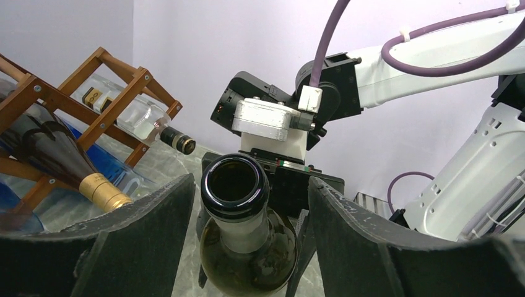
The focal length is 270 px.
Q1. With respect to the gripper's fingertips, which is farther: the wine bottle at pixel (248, 241) or the blue bottle at pixel (20, 222)?
(a) the blue bottle
(b) the wine bottle
A1. (a) the blue bottle

Q2. to bring the wine bottle at pixel (248, 241) to the rack at pixel (33, 90), closer to camera or farther from camera?
(a) closer
(b) farther
A2. (b) farther

Q3. Which side of the image would the wine bottle at pixel (248, 241) move toward on its way to the rack at pixel (33, 90), the left or the right?
(a) left
(b) right
A3. (a) left

Q4. From the rack at pixel (33, 90), which vertical direction in the image leads to the wine bottle at pixel (248, 241)? Select up or down.
(a) up
(b) down
A4. (b) down

